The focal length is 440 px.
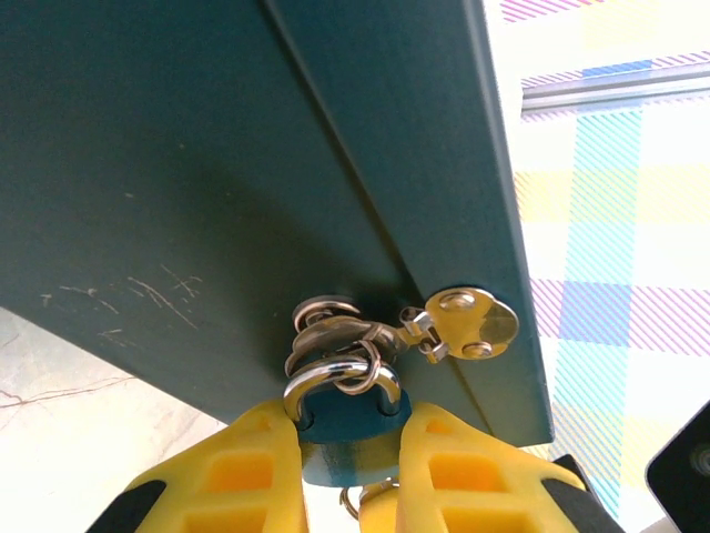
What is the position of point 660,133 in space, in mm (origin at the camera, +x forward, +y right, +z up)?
(633, 459, 197)

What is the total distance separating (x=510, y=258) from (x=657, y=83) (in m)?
0.749

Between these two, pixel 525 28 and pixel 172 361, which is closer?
pixel 172 361

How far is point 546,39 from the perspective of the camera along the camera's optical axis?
595 millimetres

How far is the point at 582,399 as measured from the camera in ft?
1.971

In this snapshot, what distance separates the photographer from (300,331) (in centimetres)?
8.2

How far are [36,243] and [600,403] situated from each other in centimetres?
68.0

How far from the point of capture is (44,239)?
0.066 m

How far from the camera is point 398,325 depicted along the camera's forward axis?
0.083 metres

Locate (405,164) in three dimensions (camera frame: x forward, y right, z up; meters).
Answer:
(0.055, 0.007, 0.013)

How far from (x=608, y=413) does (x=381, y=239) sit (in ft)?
2.145

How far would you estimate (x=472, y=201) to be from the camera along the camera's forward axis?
0.194 feet

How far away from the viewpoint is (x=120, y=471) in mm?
134

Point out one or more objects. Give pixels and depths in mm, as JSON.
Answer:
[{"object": "hasp", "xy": [466, 322], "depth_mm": 77}]

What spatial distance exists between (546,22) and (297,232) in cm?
65.2

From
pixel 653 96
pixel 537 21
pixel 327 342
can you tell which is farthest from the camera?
pixel 653 96

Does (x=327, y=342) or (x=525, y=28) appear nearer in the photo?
(x=327, y=342)

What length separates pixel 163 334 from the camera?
87 millimetres
